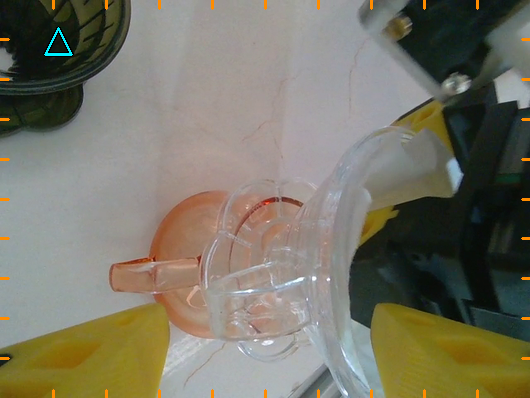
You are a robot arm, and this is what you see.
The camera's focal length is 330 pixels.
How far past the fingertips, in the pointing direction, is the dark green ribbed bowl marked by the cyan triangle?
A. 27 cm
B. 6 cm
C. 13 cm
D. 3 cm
C
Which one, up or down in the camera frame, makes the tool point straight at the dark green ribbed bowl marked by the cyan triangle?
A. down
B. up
B
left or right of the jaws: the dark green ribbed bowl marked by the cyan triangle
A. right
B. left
B
